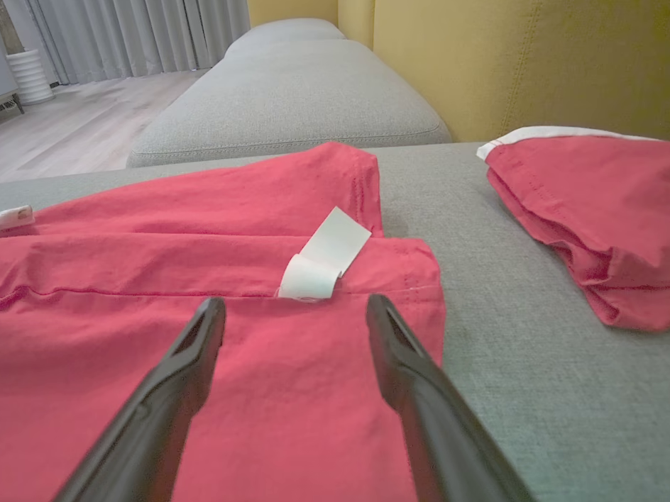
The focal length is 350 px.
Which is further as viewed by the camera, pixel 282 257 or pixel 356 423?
pixel 282 257

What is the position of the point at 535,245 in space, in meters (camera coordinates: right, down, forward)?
(0.124, -0.003, 0.233)

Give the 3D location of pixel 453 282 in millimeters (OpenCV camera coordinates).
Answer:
(65, 18, 202)

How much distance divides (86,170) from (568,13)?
1.599 metres

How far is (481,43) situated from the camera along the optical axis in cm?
54.6

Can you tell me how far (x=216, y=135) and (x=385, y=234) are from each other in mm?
416

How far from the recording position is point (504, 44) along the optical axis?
0.502 metres

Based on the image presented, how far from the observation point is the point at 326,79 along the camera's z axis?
0.727 metres

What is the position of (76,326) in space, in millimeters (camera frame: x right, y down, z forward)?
(-118, 34, 144)

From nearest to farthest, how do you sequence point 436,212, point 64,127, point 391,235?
1. point 391,235
2. point 436,212
3. point 64,127

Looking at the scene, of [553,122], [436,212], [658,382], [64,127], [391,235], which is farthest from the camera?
[64,127]

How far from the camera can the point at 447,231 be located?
0.796 ft

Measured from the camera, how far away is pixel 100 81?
3.105m

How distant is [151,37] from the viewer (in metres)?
3.037

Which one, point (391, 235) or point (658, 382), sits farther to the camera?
point (391, 235)

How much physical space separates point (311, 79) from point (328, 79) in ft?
0.112

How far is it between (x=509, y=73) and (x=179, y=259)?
1.689ft

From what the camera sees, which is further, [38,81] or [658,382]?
[38,81]

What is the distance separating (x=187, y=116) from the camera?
23.46 inches

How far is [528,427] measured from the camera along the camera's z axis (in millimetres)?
141

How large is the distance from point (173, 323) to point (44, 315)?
61 mm

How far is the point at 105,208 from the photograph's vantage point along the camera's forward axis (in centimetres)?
21.8

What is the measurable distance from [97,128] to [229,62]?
130.9 cm
